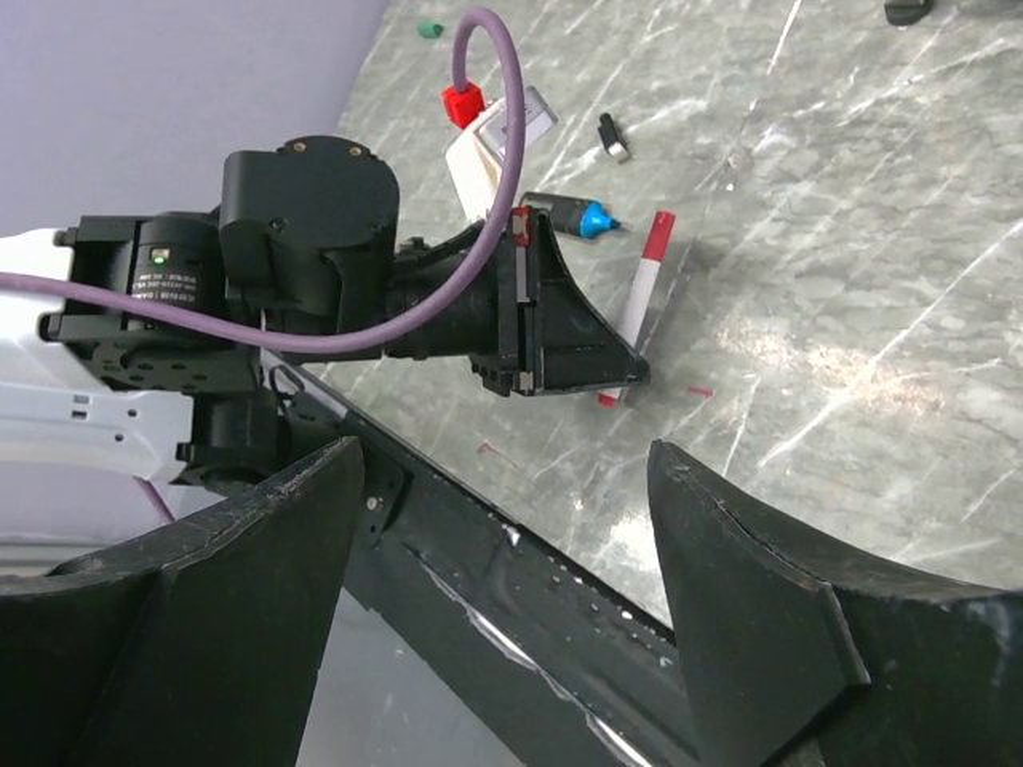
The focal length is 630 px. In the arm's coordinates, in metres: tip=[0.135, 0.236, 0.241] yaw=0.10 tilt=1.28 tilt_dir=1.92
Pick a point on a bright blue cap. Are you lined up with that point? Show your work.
Bright blue cap: pixel (595, 222)
Spot straight below the gripper: (807, 526)
Offset right in the picture: about -0.109 m
Offset up in the picture: about 0.210 m
Picture right, in the arm's axes = (cos(yaw), sin(yaw)) = (cos(0.10), sin(0.10)) = (0.995, 0.100)
Picture up, in the arm's axes = (-sin(yaw), cos(yaw)) = (-0.100, 0.995)
Move = offset right * picture right + offset up * picture up = -0.109 * (0.995, 0.100) + 0.210 * (-0.100, 0.995) = (-0.129, 0.198) m
Target = tip + move = (0.135, 0.236) + (-0.129, 0.198) = (0.006, 0.434) m
Distance to move = sqrt((-0.129)^2 + 0.198^2) = 0.236 m
Lined up (within 0.02 m)? 0.236 >= 0.02, so no
